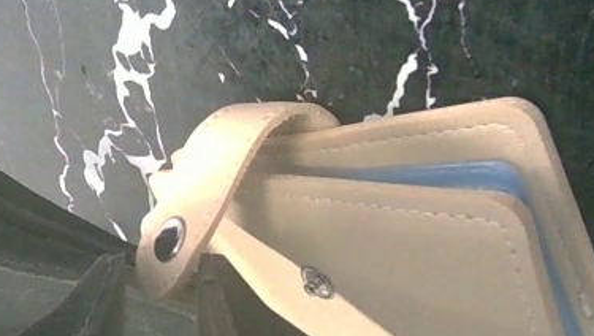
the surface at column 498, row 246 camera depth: 111 millimeters
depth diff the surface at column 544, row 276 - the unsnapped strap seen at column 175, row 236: -27 millimeters
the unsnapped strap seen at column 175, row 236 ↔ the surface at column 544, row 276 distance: 68 millimeters
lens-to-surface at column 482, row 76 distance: 124 millimeters
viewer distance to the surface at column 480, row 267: 115 millimeters
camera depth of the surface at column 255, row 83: 158 millimeters
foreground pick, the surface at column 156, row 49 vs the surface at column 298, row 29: the surface at column 298, row 29
